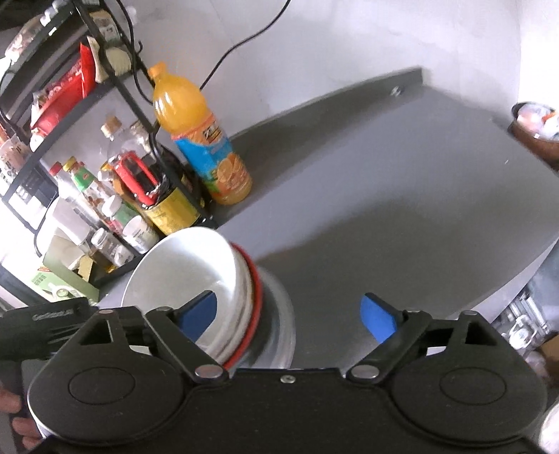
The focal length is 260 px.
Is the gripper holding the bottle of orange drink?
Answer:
No, the bottle is standing on the counter next to the rack.
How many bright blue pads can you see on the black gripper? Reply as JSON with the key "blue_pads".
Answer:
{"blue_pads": 2}
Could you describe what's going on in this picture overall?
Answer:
A black gripper with blue pads is held over a grey countertop, near a stack of bowls that includes white and red ones. Behind the bowls, a bottle of orange drink stands beside a dark rack filled with assorted bottles and jars. Much of the counter is bare, and a pale wall runs along the back.
Has the orange juice bottle at x=200, y=139 got more than 40 in of space between it and the camera? Return JSON.
Answer:
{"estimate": false}
